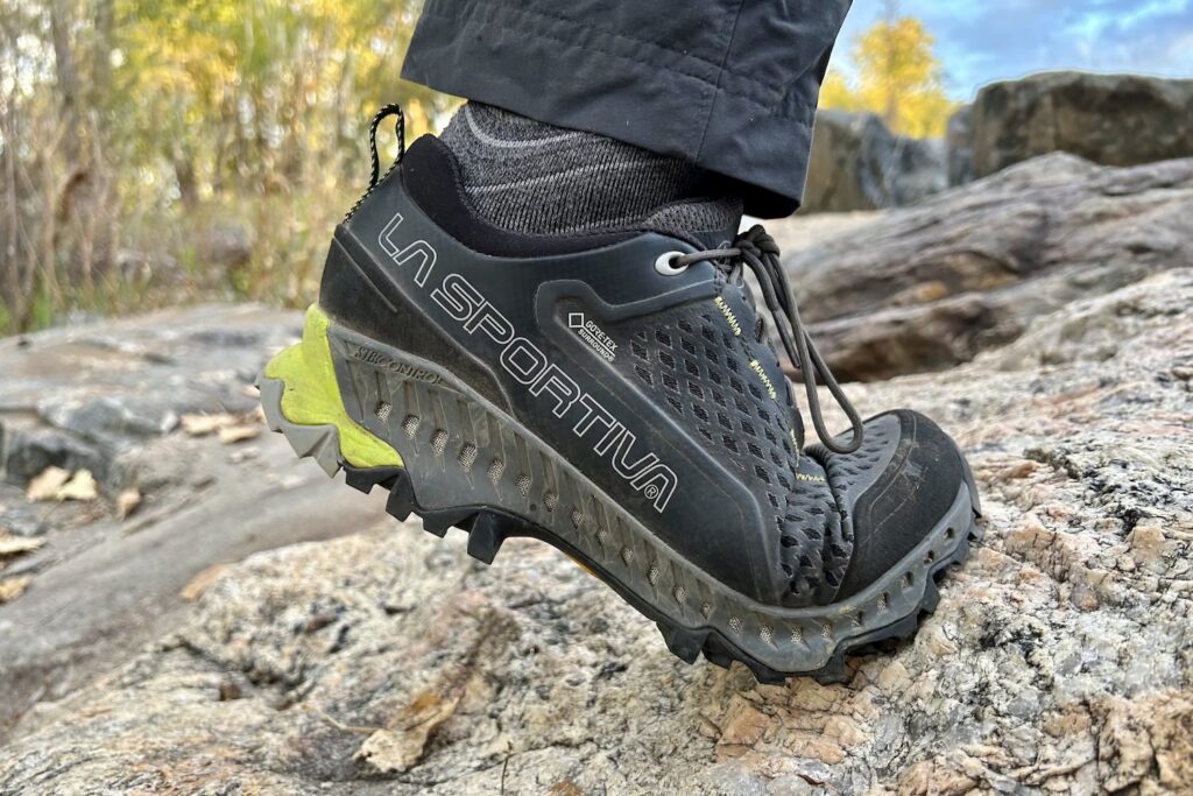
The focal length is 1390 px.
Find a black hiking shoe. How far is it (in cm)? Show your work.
Position in the image: (616, 424)
Opposite edges: (325, 281), (933, 573)
Size in pixels = sqrt((933 - 325)^2 + (573 - 281)^2) = 674 px
Physical size: about 26.1 cm
Depth = focal length * physical size / size in pixels = 1390 * 26.1 / 674 = 53.8 cm
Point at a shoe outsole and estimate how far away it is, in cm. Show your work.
Position in the image: (508, 525)
Opposite edges: (269, 423), (913, 632)
Size in pixels = sqrt((913 - 269)^2 + (632 - 423)^2) = 677 px
Physical size: about 26.4 cm
Depth = focal length * physical size / size in pixels = 1390 * 26.4 / 677 = 54.2 cm
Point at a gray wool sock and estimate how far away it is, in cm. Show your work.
Position in the image: (576, 180)
Opposite edges: (442, 139), (740, 217)
Size in pixels = sqrt((740 - 442)^2 + (217 - 139)^2) = 308 px
Physical size: about 12.1 cm
Depth = focal length * physical size / size in pixels = 1390 * 12.1 / 308 = 54.6 cm
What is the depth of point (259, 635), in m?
0.713
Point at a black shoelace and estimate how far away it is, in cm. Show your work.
Position in the image: (785, 322)
Opposite edges: (735, 241), (856, 449)
Size in pixels = sqrt((856 - 735)^2 + (449 - 241)^2) = 241 px
Physical size: about 9.6 cm
Depth = focal length * physical size / size in pixels = 1390 * 9.6 / 241 = 55.4 cm
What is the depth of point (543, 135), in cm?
54.7
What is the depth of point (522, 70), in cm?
53.9
